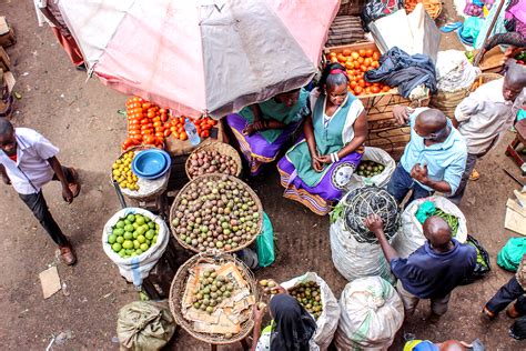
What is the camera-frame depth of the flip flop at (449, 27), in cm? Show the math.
Edge pixels: (440, 29), (462, 24)
Physical size parallel to the image plane ~ 34.6 cm
Apparent size = sqrt((462 - 440)**2 + (29 - 24)**2) = 23 px
Focal length ~ 450 px
Distance = focal length * physical size / apparent size = 450 * 34.6 / 23 = 677.0 cm
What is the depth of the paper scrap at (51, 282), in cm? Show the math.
Edge pixels: (47, 268), (53, 295)
Physical size parallel to the image plane ~ 28.8 cm
Apparent size = sqrt((53 - 47)**2 + (295 - 268)**2) = 28 px
Distance = focal length * physical size / apparent size = 450 * 28.8 / 28 = 462.9 cm
